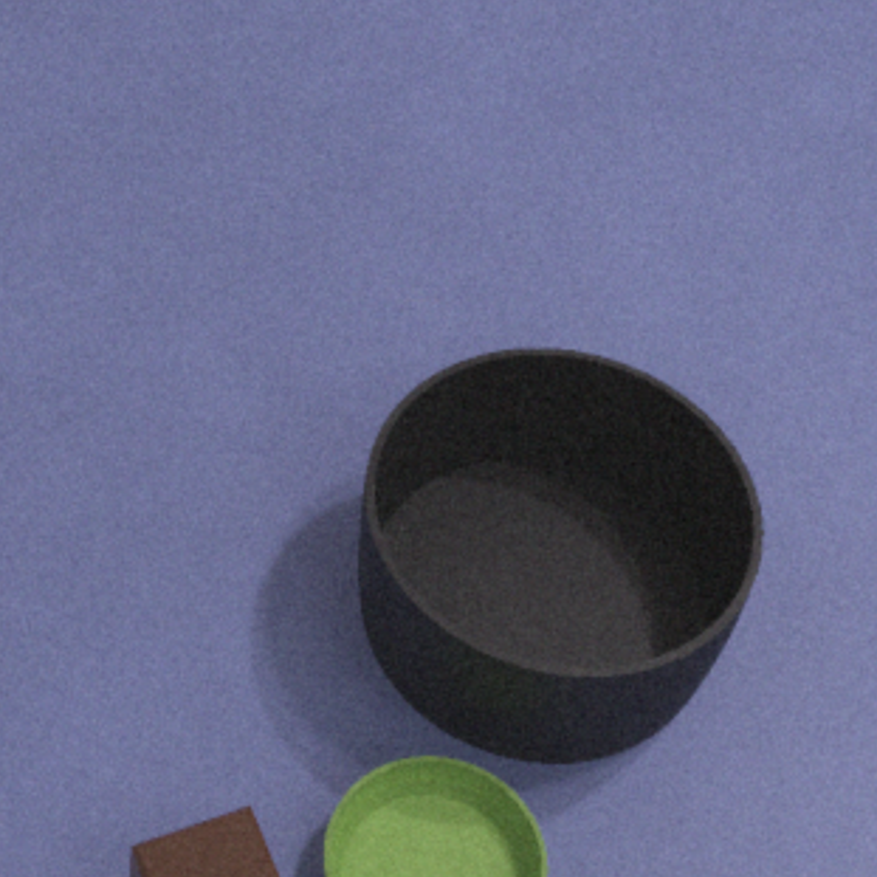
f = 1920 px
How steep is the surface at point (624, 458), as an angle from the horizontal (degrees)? 85
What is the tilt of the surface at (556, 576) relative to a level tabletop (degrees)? 0
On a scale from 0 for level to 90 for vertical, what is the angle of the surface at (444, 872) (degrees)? 0
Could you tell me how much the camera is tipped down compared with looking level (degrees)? 52
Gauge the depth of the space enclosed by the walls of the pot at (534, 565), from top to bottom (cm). 4.4
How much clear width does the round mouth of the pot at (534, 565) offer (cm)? 9.9
